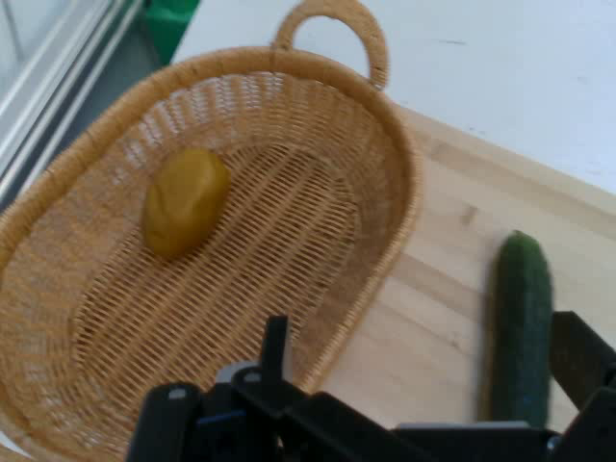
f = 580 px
distance camera to pixel (x=98, y=434) - 0.393 m
depth of pixel (x=56, y=214) - 0.451 m
farther of pixel (x=134, y=229) and pixel (x=489, y=120) - Pixel (x=489, y=120)
pixel (x=558, y=190) z distance from camera - 0.503 m
pixel (x=332, y=234) distance from viewpoint - 0.473 m
depth of pixel (x=330, y=238) - 0.471 m
